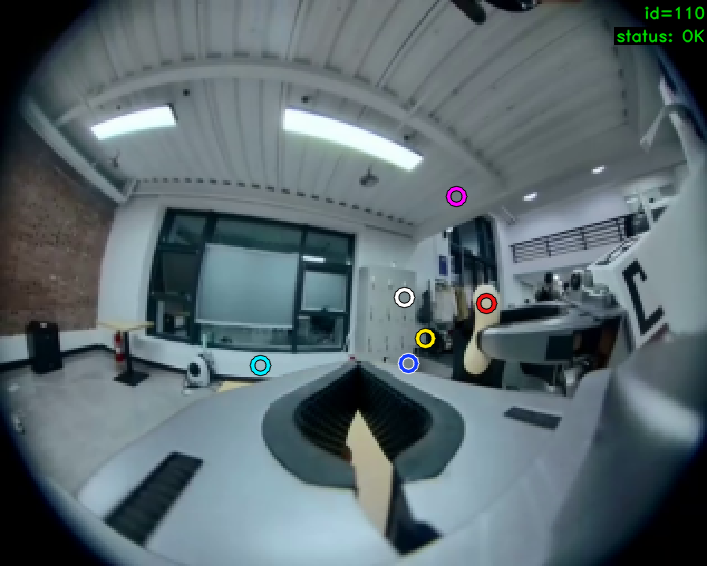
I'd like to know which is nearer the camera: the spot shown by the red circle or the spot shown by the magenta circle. The spot shown by the red circle
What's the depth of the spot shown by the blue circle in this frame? Roughly 2.35 m
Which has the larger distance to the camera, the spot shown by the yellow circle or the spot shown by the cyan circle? The spot shown by the yellow circle
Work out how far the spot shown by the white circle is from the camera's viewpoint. Roughly 2.46 m
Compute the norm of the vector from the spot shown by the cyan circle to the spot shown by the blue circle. Roughly 2.22 m
